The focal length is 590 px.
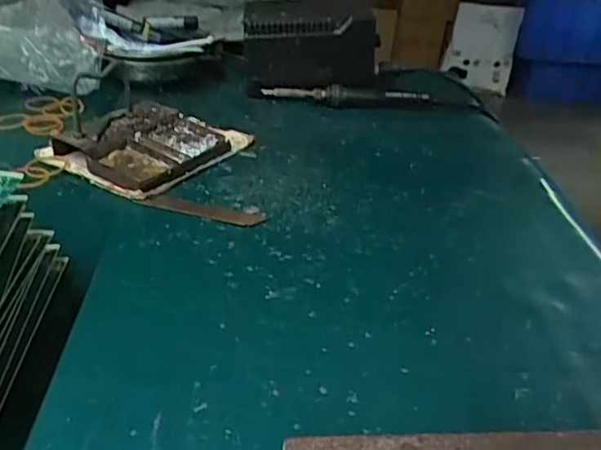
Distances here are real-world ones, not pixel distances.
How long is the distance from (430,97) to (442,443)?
49.5cm

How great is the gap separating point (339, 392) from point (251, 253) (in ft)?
0.43

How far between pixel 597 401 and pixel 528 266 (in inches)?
4.91

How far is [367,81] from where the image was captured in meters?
0.67

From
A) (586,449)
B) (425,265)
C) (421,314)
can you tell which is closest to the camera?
(586,449)

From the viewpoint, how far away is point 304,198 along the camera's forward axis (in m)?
0.48

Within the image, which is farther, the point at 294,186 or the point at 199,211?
the point at 294,186

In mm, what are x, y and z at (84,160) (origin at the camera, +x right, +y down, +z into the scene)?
(-176, -53, 482)

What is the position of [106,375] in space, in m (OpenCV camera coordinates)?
(-0.098, 0.076, 0.299)

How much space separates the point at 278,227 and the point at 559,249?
205 mm

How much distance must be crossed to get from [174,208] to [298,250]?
0.10m

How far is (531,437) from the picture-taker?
0.25 meters

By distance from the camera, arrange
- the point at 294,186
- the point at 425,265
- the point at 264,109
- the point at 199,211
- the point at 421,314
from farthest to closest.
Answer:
1. the point at 264,109
2. the point at 294,186
3. the point at 199,211
4. the point at 425,265
5. the point at 421,314

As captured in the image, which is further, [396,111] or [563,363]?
[396,111]

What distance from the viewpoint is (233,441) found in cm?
26.9

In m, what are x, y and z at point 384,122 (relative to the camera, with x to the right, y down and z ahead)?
(0.088, -0.108, 0.622)

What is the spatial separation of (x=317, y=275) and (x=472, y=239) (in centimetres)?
12.9

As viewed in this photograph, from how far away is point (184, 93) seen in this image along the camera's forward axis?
26.03 inches

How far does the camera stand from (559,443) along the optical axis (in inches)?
9.62

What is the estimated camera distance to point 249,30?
2.151ft

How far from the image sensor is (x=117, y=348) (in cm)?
31.6

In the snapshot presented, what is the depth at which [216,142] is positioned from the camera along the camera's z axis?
20.84 inches

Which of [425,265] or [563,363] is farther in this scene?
[425,265]
